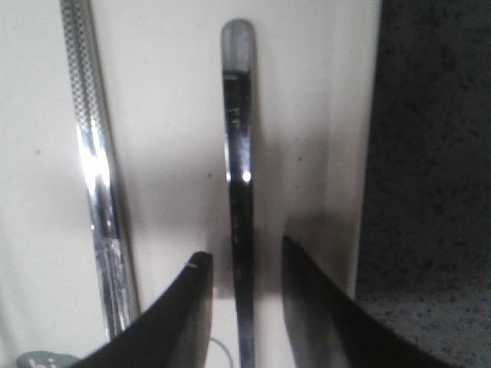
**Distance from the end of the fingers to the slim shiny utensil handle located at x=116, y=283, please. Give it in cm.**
5.2 cm

